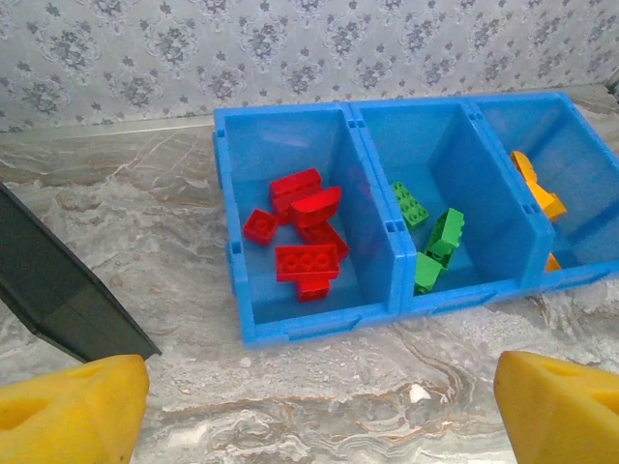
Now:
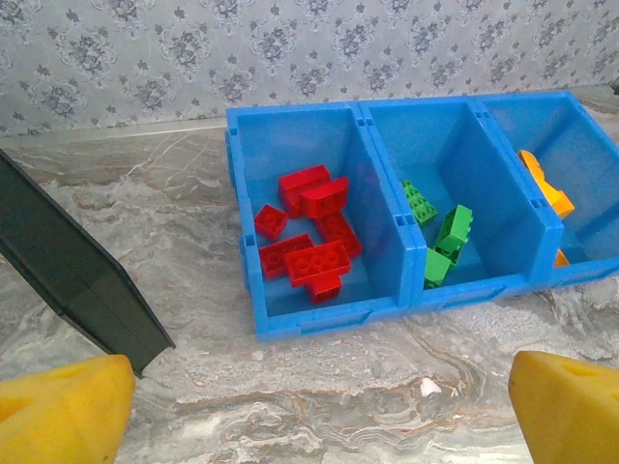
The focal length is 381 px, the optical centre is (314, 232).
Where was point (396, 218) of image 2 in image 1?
[386, 225]
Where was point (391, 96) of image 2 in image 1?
[384, 94]
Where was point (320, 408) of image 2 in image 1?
[308, 415]
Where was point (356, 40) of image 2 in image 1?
[348, 37]
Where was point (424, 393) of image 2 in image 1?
[413, 400]
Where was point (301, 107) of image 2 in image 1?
[290, 108]
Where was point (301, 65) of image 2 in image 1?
[292, 62]
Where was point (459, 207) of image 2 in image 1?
[451, 211]
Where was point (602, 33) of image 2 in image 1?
[597, 32]
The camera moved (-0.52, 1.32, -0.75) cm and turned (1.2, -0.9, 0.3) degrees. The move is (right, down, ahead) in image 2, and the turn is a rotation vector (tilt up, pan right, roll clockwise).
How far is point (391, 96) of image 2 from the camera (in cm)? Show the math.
Match in image 1: (384, 94)
Lens distortion: small
Without the rotation = (384, 94) rotated by (-1.2, 0.9, -0.3) degrees = (389, 102)
Disparity in y = 102 − 96 = 6 px, too small to triangulate
Depth by eye ≈ 64.8 cm
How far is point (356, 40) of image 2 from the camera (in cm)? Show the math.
Match in image 1: (348, 37)
Lens distortion: small
Without the rotation = (348, 37) rotated by (-1.2, 0.9, -0.3) degrees = (353, 46)
Disparity in y = 46 − 40 = 6 px, too small to triangulate
Depth by eye ≈ 54.2 cm
